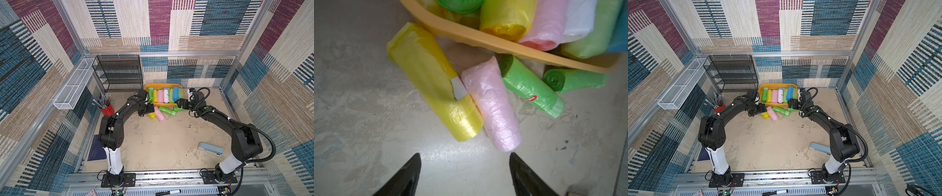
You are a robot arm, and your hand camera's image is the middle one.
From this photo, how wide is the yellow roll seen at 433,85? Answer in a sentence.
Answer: The width across the yellow roll seen at 433,85 works out to 4.6 cm.
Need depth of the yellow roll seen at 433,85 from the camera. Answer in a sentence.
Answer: The yellow roll seen at 433,85 has a depth from the camera of 11.5 cm.
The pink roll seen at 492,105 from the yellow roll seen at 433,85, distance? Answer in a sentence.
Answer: distance from the pink roll seen at 492,105 to the yellow roll seen at 433,85 is roughly 7.7 cm
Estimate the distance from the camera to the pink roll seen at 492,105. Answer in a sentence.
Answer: As far as I can tell, the pink roll seen at 492,105 is 14.3 cm from the camera.
